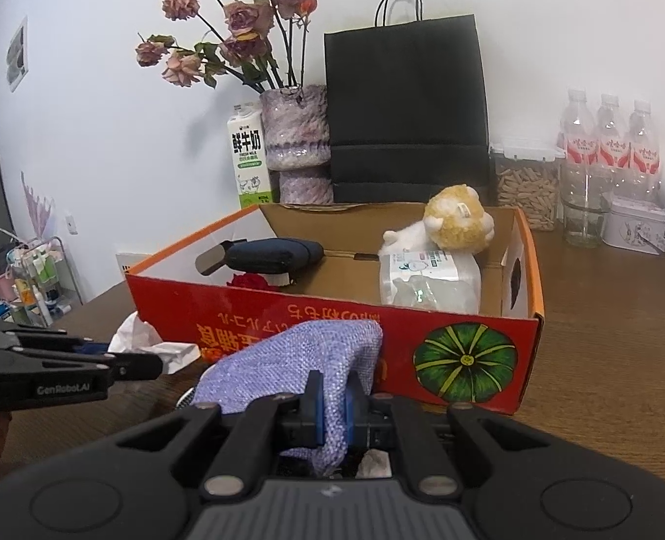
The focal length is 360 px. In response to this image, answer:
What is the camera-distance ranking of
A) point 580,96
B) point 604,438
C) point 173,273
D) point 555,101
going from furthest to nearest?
point 555,101, point 580,96, point 173,273, point 604,438

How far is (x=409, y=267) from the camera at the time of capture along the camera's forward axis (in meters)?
0.303

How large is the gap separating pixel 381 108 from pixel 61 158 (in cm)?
143.5

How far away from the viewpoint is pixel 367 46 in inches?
19.58

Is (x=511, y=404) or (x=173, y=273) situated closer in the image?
(x=511, y=404)

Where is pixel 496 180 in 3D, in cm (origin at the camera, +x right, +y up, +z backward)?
(24.5, 13.8, -49.6)

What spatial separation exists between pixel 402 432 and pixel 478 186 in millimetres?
498

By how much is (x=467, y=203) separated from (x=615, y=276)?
0.235 meters

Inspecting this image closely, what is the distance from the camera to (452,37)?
0.428 meters

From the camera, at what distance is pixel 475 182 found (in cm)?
50.2

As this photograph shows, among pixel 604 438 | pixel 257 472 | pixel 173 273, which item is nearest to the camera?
pixel 257 472

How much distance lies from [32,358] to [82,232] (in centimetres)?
152.6

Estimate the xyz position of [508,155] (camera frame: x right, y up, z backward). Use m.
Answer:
(0.250, 0.167, -0.461)

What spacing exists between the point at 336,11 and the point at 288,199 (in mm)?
395

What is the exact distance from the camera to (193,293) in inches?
10.12

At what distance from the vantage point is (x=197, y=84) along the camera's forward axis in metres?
0.788

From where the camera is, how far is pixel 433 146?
514mm

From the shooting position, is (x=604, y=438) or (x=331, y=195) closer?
(x=604, y=438)

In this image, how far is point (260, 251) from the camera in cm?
33.7

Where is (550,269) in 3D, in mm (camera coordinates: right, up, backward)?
(256, 4, -373)

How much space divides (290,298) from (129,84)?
3.490ft

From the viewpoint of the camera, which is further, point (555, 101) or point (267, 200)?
point (267, 200)

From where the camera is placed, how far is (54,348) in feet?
0.678
